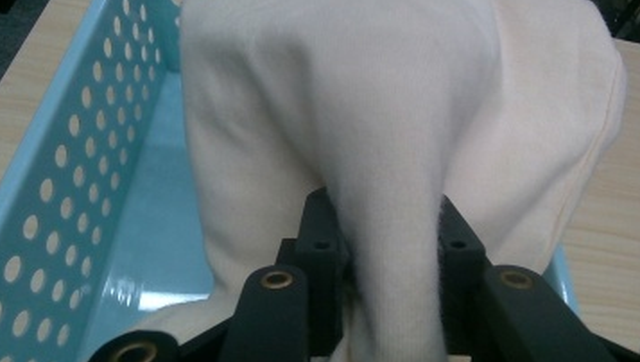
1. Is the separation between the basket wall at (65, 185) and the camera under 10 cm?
No.
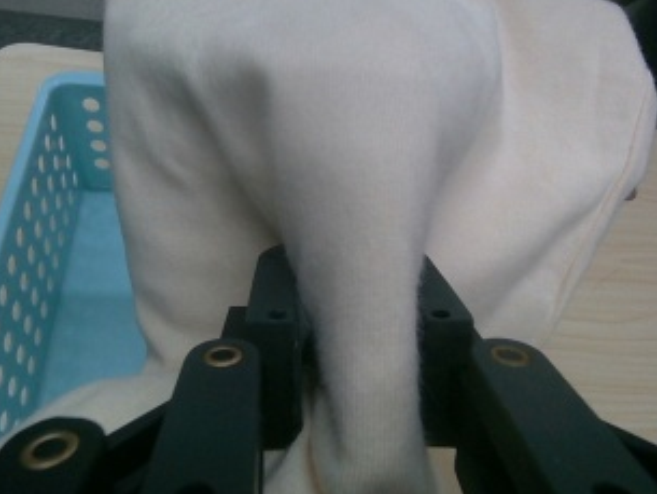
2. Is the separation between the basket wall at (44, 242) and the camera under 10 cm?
No.
